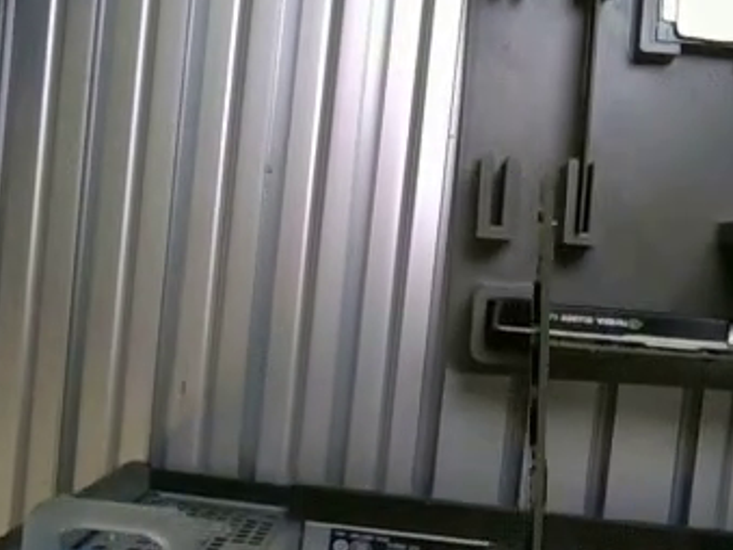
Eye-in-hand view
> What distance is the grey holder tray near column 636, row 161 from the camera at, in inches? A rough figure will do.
It's 14 in away.
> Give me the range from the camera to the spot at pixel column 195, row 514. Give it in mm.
Roughly 364 mm from the viewpoint.
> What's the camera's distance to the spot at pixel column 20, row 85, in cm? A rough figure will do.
Maybe 39 cm.
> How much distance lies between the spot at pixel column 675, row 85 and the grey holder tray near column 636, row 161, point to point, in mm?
The distance is about 37 mm.
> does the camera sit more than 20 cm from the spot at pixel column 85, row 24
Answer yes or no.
yes
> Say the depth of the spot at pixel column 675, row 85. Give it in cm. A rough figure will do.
About 36 cm.
